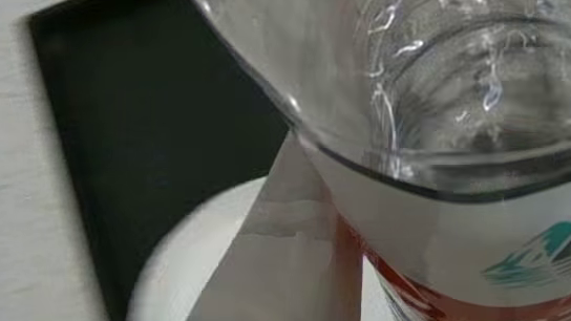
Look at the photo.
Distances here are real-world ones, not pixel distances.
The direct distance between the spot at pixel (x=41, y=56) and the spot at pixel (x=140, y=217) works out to 0.10 m.
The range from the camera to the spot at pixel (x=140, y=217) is 0.31 m.
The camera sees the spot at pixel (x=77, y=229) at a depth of 0.32 m.
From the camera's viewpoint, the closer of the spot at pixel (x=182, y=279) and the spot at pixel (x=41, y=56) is the spot at pixel (x=182, y=279).
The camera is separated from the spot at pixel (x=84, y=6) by 0.36 m.
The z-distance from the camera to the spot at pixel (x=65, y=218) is 0.32 m.
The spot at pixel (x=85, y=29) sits 0.35 m from the camera.
